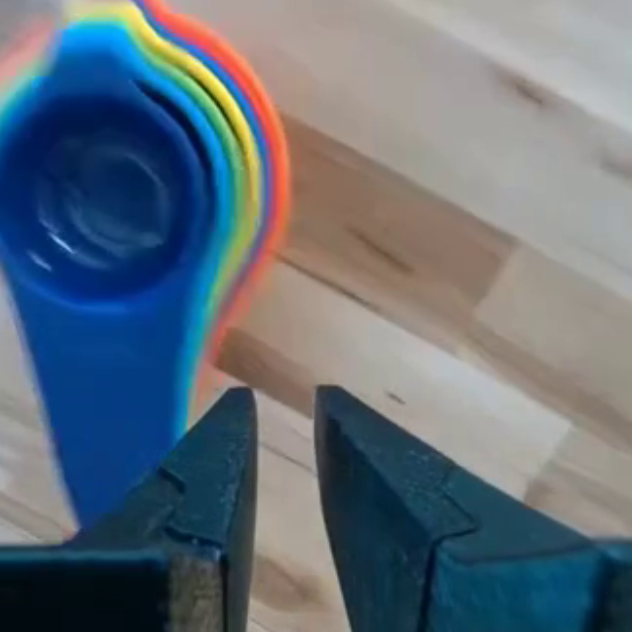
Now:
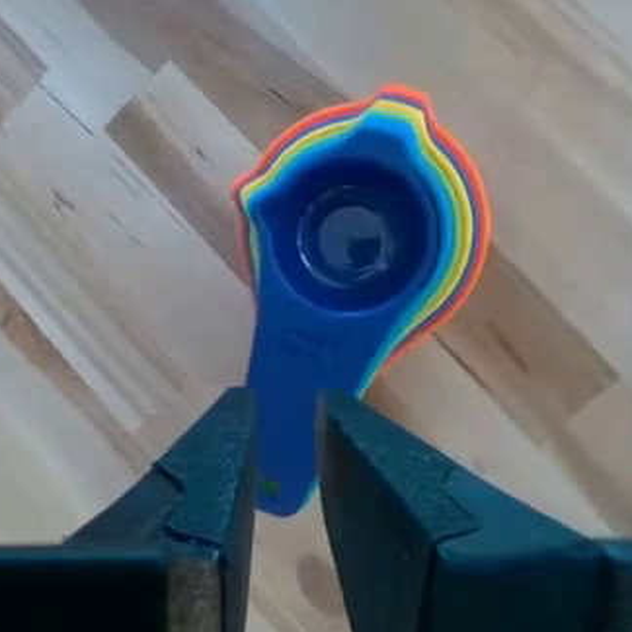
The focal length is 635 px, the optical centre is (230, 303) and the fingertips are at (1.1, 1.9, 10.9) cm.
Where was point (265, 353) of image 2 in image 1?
[53, 373]
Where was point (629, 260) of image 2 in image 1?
[485, 97]
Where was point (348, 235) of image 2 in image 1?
[106, 193]
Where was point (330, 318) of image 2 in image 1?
[111, 311]
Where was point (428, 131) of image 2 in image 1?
[152, 26]
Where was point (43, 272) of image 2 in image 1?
out of view
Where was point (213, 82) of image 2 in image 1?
out of view
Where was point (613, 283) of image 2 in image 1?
[476, 132]
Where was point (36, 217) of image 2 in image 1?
out of view
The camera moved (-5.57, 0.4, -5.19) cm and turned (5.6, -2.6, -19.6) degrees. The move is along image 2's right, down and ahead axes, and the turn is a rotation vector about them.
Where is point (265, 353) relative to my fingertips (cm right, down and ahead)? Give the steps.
Same point in image 1: (53, 373)
Lens distortion: small
Corrected for the turn = (53, 373) rotated by (-5.6, 2.6, 19.6) degrees = (58, 375)
Shift in x = 58 − 265 = -207 px
Pixels from centre = 58 − 230 = -172 px
Depth = (focal length × move right − pixels from centre × move ahead) ÷ shift = (635 × (-5.57) − (-172) × (-5.19)) ÷ (-207) = (-3536.95 − 892.68) ÷ (-207) = -4429.63 ÷ (-207) = 21.4 cm
Right of the camera = (x − centre x) × depth ÷ focal length = (265 − 230) × 21.4 ÷ 635 = 1.2 cm
Down from the camera = (y − centre y) × depth ÷ focal length = (353 − 303) × 21.4 ÷ 635 = 1.7 cm
From the fingertips = (right, down, depth) − fingertips = (1.2, 1.7, 21.4) − (1.1, 1.9, 10.9) = (0.1, -0.2, 10.5) cm
Between the fingers? no
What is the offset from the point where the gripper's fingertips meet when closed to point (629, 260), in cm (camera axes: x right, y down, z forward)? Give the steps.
Same point in image 1: (485, 97)
Lens distortion: small
Corrected for the turn = (485, 97) rotated by (-5.6, 2.6, 19.6) degrees = (558, 260)
Shift in x = 558 − 629 = -71 px
Pixels from centre = 558 − 230 = 328 px
Depth = (focal length × move right − pixels from centre × move ahead) ÷ shift = (635 × (-5.57) − 328 × (-5.19)) ÷ (-71) = (-3536.95 − (-1702.32)) ÷ (-71) = -1834.63 ÷ (-71) = 25.8 cm
Right of the camera = (x − centre x) × depth ÷ focal length = (629 − 230) × 25.8 ÷ 635 = 16.2 cm
Down from the camera = (y − centre y) × depth ÷ focal length = (260 − 303) × 25.8 ÷ 635 = -1.7 cm
From the fingertips = (right, down, depth) − fingertips = (16.2, -1.7, 25.8) − (1.1, 1.9, 10.9) = (15.1, -3.6, 14.9) cm
Between the fingers? no
